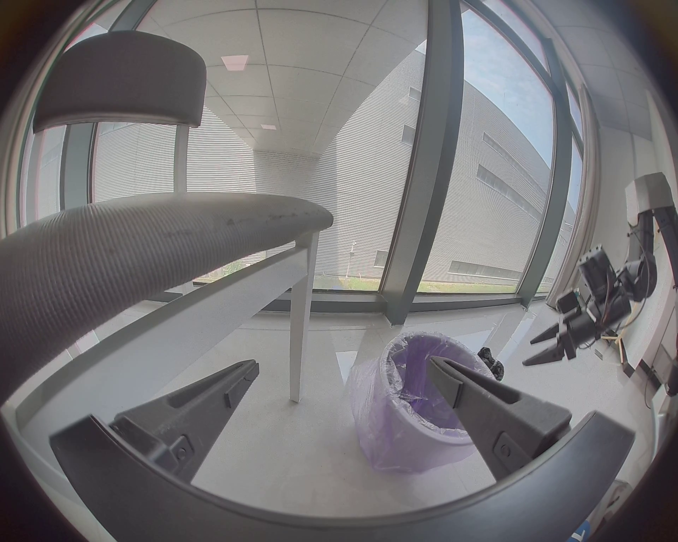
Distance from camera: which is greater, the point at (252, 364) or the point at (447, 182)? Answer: the point at (447, 182)
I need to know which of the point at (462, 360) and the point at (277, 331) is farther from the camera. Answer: the point at (277, 331)
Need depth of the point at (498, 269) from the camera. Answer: 1036 millimeters
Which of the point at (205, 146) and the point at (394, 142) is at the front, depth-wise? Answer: the point at (205, 146)
